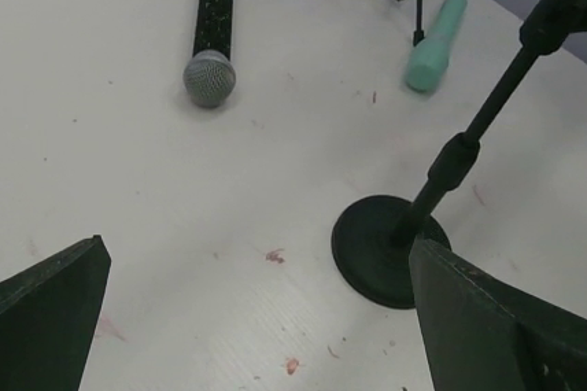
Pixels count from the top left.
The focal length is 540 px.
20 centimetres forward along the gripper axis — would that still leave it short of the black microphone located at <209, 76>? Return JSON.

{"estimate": true}

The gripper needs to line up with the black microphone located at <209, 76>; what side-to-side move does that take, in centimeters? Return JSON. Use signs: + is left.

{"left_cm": 6.1}

